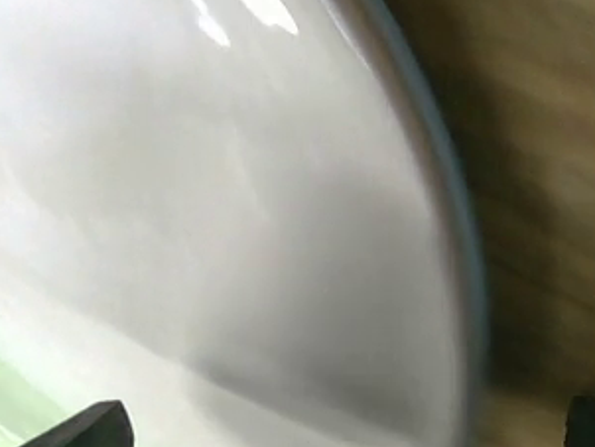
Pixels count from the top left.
Tell me how far into the scene the spot at column 594, row 109 sits, measured from the camera. Use cm. Answer in a sentence.

I'd say 11.9cm.

Could you estimate how far the spot at column 550, row 319 is from the camera, in cm? Tell me briefly.

Roughly 13.8cm from the viewpoint.

Guess how far the spot at column 381, row 253 is from the lens. Use cm. Tell me briefly.

Approximately 12.8cm.

For the spot at column 530, row 81 and the spot at column 131, row 136, whose distance to the camera is larger? Answer in a sentence.

The spot at column 131, row 136 is farther.

Length of the straight line joining the spot at column 131, row 136 and the spot at column 192, row 123, in cm? Tell me briefly.

Around 1.4cm.

please estimate depth for the spot at column 192, row 123
Use cm. Tell me briefly.

13.9cm, roughly.

Please tell me the depth of the spot at column 438, row 227 as seen from the camera. Use cm. Tell me briefly.

Close to 11.9cm.

